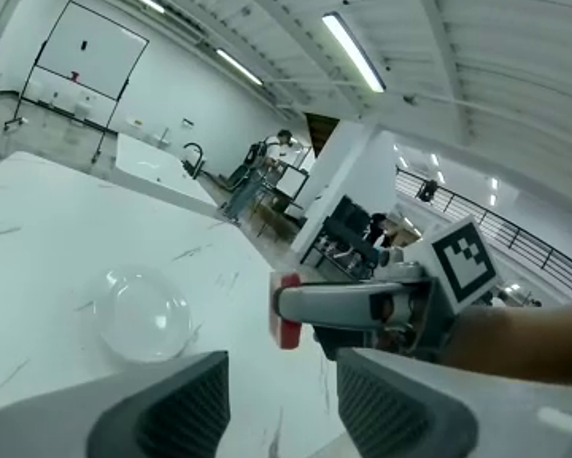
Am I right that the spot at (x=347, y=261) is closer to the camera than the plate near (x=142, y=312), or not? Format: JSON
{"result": false}
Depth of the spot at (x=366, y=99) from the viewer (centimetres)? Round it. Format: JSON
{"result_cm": 384}
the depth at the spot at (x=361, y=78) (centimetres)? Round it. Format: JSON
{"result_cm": 332}
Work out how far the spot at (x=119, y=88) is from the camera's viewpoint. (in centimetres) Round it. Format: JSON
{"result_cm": 255}
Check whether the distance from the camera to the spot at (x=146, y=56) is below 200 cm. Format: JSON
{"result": false}
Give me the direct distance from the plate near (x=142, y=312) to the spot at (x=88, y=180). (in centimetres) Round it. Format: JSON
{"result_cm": 47}
